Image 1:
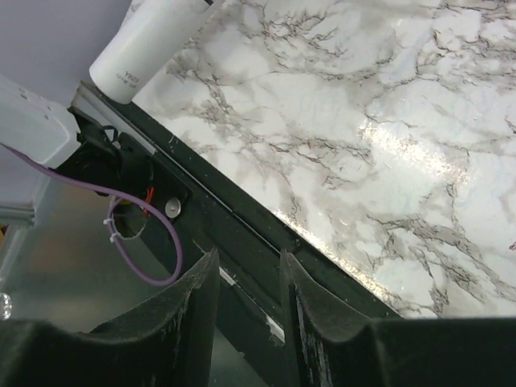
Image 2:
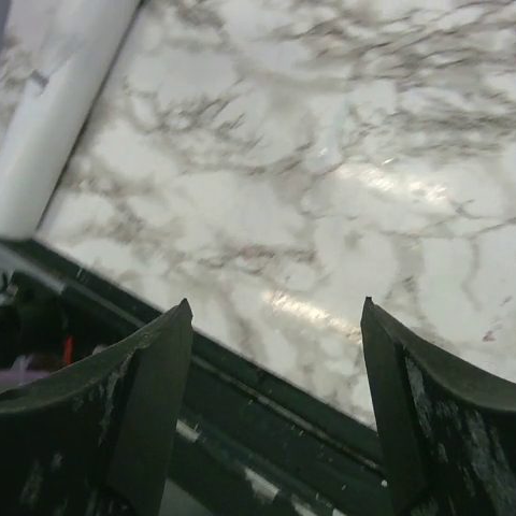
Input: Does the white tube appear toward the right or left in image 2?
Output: left
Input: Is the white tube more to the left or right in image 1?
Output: left
